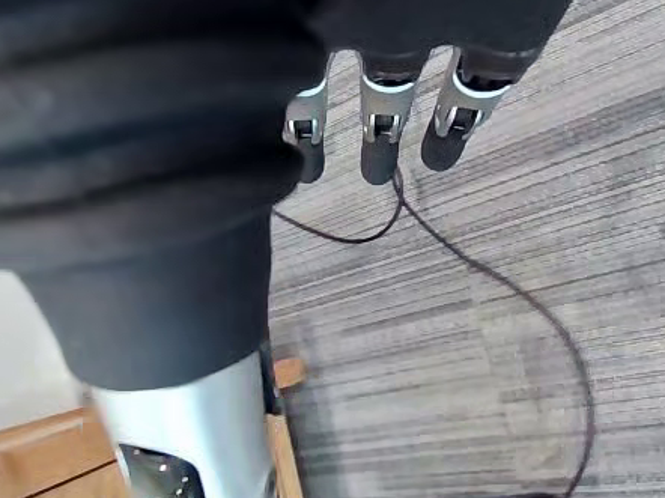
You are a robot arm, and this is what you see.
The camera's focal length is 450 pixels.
Operator: How far does the camera sit from the spot at pixel (288, 325)?
Robot: It's 0.705 meters away.
Operator: How far does the camera sit from the spot at pixel (379, 318)?
Robot: It's 0.638 meters away.
Operator: How far does the camera sit from the spot at pixel (385, 187)?
Robot: It's 0.644 meters away.
Operator: How far does the camera sit from the spot at pixel (525, 110)?
Robot: It's 0.577 meters away.
Operator: How far does the camera sit from the spot at pixel (608, 239)?
Robot: It's 0.531 meters away.
Operator: How far does the camera sit from the spot at pixel (616, 233)?
Robot: It's 0.529 meters away.
Operator: distance camera the spot at pixel (552, 288)
Robot: It's about 0.550 meters away.
